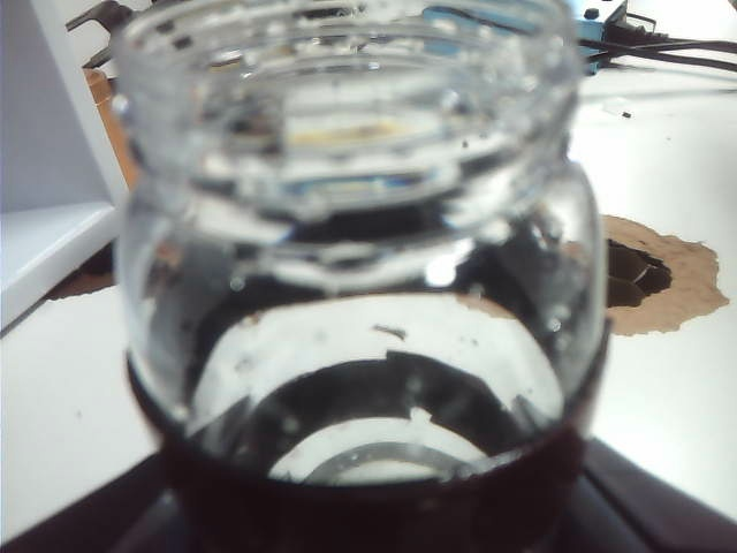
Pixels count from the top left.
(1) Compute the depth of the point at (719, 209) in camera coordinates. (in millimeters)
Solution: 244 millimeters
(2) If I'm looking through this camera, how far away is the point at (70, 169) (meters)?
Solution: 0.233 meters
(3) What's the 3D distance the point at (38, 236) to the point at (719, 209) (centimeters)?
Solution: 30.5 centimeters
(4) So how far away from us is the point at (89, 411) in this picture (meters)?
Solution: 0.184 meters
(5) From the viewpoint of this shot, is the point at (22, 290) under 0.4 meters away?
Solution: yes
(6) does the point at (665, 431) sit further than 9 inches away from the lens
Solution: no
